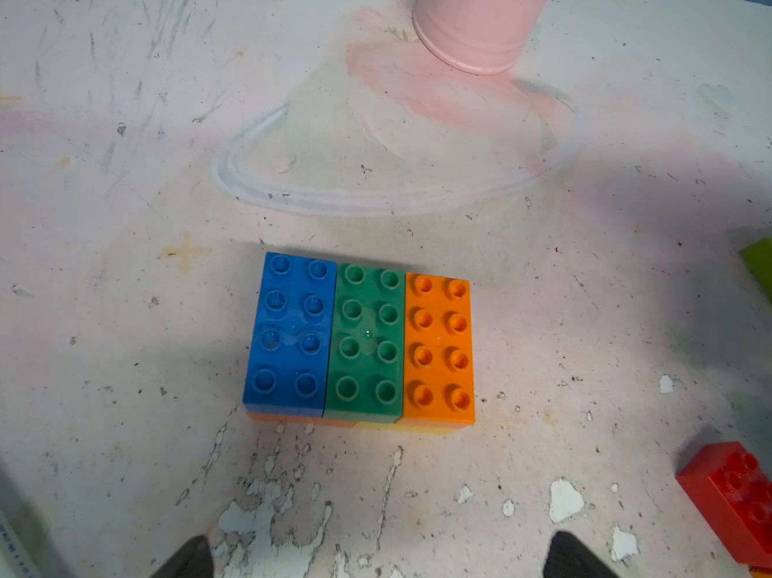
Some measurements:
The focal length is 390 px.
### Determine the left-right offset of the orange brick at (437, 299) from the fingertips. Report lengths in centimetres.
I'd say 2.6 cm to the right.

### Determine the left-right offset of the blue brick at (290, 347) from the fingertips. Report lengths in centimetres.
I'd say 3.8 cm to the left.

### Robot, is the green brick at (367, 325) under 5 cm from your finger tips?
nope

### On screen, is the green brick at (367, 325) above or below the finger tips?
The green brick at (367, 325) appears above the finger tips in the picture.

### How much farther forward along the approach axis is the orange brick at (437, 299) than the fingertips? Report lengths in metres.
0.104 m along the approach axis.

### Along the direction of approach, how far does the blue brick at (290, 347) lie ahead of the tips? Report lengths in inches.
Around 3.1 in forward.

